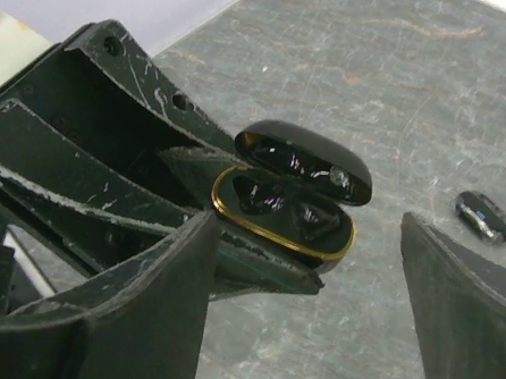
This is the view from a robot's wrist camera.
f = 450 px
Compute the lateral displacement of the lid located at (279, 146) from the center of the fingertips. Roughly is fine.

1 cm left

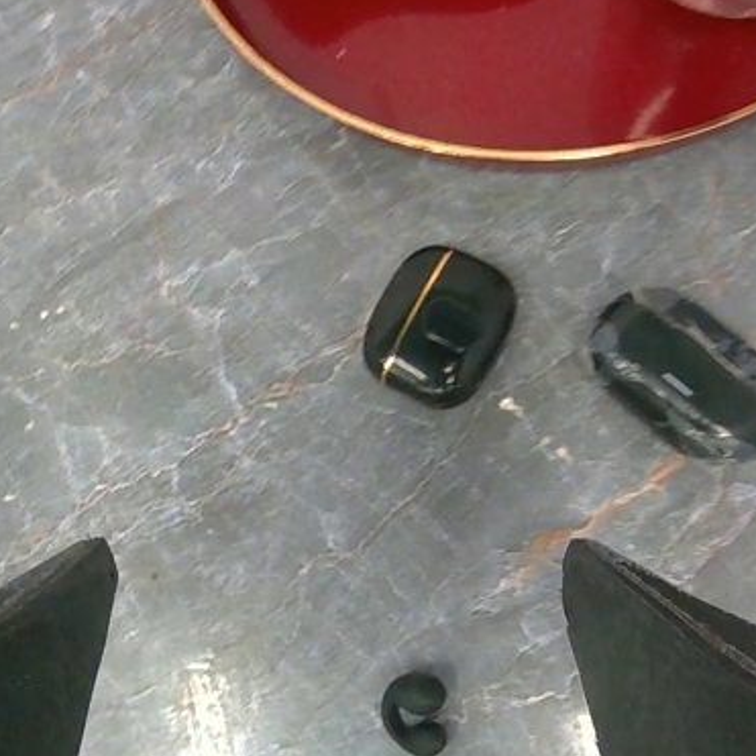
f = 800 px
Compute the lateral displacement of the red tray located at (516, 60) from the center of the fingertips.
A. 7 cm left B. 7 cm right

B

